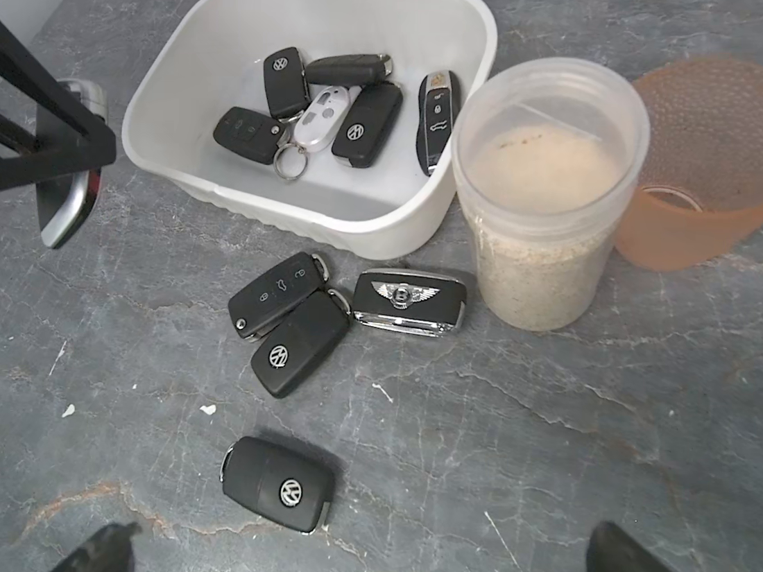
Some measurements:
How far ahead of the fingertips is the Bentley key located at (440, 89), measured along the gripper's pointing direction in centimeters?

27.2

Shift the hand to face the Bentley key located at (440, 89): how much over and up or down in centimeters?

right: 5.2; up: 4.8

Tell me the sideways distance I'd have to cover to line up with the translucent cup located at (551, 133). Give it in centimeters.

right: 6.7

The black car key located at (274, 482), relative to the gripper: left side or right side?

left

Is the black VW key located at (371, 118) at a distance of less than 21 centimetres from the tips of the gripper fingers? Return a boolean.

false

quick one: wrist camera frame, up or down for the fingers to point at the translucent cup located at (551, 133)

up

